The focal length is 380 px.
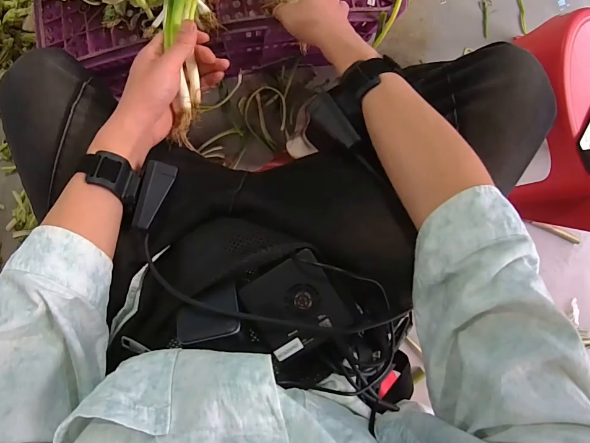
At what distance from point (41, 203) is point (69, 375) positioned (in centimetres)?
21.4

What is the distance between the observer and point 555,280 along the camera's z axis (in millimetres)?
1072

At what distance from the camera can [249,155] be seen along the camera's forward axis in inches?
35.47

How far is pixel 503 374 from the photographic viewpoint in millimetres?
197

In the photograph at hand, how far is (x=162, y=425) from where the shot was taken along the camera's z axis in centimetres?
18.4

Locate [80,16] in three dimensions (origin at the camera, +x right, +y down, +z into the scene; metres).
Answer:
(-0.321, -0.336, 0.470)

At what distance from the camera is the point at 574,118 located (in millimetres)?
518

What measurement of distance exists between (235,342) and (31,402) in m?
0.17

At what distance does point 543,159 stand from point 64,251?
0.78m

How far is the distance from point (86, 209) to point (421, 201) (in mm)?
296

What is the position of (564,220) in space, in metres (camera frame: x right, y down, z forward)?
(0.602, -0.018, 0.688)

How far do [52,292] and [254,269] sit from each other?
169mm

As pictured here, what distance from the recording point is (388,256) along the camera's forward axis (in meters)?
0.36

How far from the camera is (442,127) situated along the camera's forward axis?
30.3 cm

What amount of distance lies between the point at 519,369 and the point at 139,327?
315 millimetres

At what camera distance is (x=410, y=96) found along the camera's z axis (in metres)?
0.32

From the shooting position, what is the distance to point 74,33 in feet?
1.57

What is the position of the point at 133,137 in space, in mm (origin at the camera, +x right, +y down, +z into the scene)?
(-155, -85, 344)
